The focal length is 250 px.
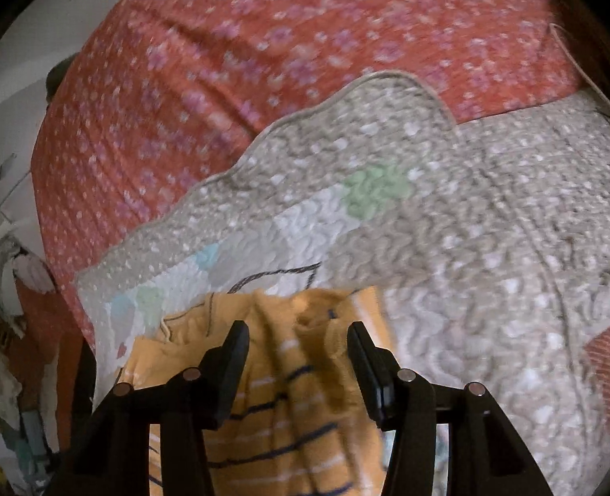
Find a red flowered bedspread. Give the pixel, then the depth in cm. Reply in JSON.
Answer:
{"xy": [221, 85], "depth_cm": 24.6}

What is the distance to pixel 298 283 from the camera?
0.885 feet

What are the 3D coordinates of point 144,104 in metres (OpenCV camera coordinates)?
(-0.218, -0.202, 0.248)

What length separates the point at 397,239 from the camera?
0.225 meters

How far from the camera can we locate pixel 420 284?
0.590 ft

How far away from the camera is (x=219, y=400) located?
0.236ft

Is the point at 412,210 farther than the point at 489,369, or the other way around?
the point at 412,210

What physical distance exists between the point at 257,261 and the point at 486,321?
0.258m

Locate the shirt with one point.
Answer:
(286, 408)

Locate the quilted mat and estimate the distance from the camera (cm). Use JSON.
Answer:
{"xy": [464, 246], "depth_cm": 17.4}

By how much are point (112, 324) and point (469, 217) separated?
66.8cm

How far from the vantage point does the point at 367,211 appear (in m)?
0.261

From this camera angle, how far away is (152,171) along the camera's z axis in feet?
1.028

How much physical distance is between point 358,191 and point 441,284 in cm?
14.8

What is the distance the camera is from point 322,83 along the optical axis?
24.1 cm

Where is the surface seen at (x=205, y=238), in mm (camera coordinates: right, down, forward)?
(-149, -16, 353)

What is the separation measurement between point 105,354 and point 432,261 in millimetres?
663

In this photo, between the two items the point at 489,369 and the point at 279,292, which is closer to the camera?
the point at 489,369

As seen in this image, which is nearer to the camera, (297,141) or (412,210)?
(412,210)

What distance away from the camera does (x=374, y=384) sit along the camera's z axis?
81mm
